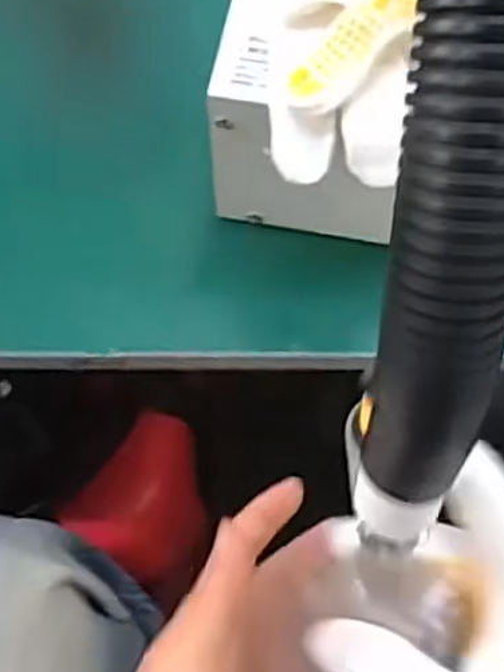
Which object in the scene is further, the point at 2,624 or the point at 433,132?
the point at 2,624

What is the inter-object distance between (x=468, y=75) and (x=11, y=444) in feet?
1.779

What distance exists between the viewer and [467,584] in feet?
1.104

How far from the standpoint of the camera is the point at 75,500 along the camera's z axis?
25.13 inches

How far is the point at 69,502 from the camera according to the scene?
635mm

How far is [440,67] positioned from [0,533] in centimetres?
37.7

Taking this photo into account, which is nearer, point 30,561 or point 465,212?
point 465,212

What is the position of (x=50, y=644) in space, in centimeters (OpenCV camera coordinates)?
(-9.9, 15.1, 41.7)

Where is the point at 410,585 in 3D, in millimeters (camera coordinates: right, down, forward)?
(64, 101, 344)

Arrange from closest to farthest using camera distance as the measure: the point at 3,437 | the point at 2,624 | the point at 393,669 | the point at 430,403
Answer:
the point at 430,403 < the point at 393,669 < the point at 2,624 < the point at 3,437

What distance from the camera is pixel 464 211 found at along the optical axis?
0.166m

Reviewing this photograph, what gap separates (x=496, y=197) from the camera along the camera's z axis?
16.5 cm

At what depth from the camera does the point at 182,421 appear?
686 mm

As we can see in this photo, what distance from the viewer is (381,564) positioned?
347mm

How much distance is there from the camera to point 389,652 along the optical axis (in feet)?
1.068

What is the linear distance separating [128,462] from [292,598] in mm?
290

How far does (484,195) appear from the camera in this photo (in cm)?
16.5

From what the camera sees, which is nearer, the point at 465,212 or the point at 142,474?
the point at 465,212

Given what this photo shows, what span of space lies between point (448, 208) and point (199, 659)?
226mm

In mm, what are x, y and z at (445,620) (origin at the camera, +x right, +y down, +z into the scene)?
(74, 108, 326)

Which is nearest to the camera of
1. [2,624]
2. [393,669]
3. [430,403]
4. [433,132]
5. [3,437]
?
[433,132]

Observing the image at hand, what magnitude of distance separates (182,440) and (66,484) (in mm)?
105

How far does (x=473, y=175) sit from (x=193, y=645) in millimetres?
231
